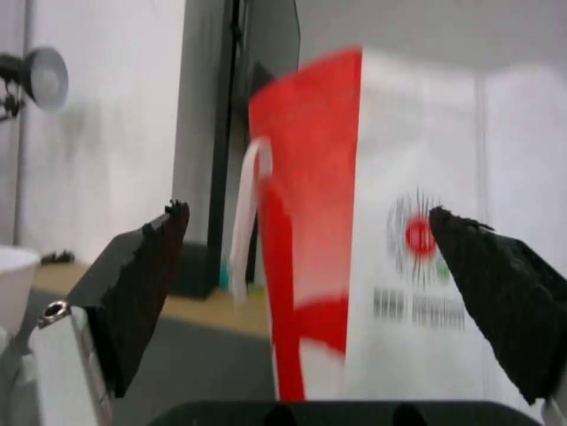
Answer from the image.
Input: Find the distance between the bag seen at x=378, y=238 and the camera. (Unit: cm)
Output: roughly 18.8 cm
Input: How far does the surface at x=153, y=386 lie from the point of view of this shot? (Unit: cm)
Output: roughly 39.3 cm
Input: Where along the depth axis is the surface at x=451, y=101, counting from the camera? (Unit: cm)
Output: roughly 18.2 cm
